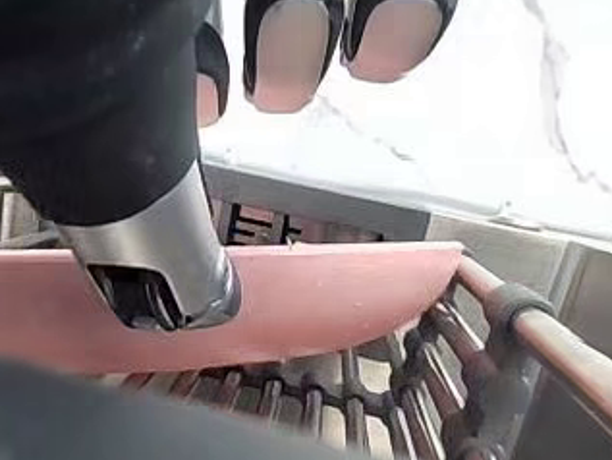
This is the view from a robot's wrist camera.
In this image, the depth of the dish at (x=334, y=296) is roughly 15.6cm.
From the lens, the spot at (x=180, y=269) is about 8.4cm away.
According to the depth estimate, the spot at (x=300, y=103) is 14.6cm from the camera.
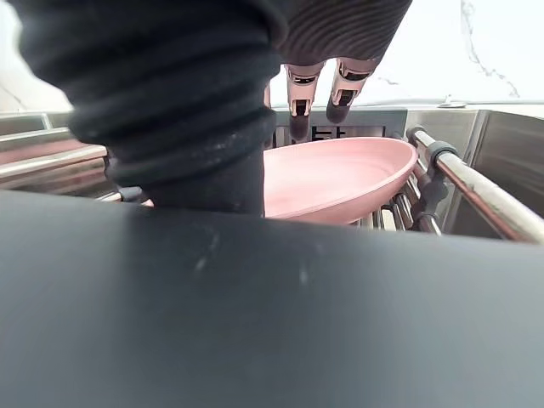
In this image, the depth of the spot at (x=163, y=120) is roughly 4.3cm.
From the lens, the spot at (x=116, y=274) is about 3.8cm away.
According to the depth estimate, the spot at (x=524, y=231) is 6.4cm from the camera.
